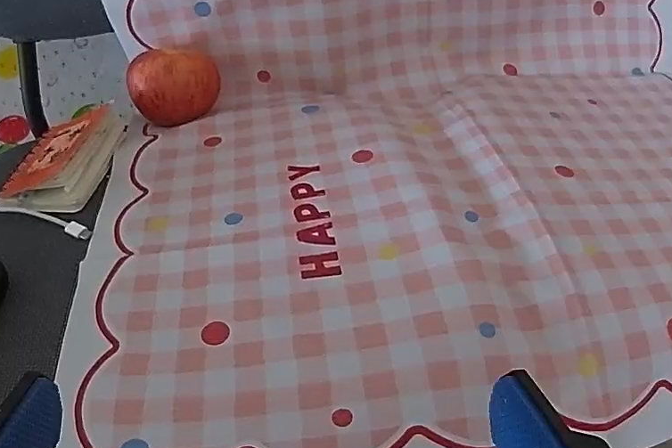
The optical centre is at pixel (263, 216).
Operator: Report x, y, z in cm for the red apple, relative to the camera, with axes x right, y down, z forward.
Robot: -8.3, -11.7, 44.4
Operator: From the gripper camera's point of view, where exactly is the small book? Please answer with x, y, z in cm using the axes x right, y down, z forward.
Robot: -15.3, -4.6, 38.6
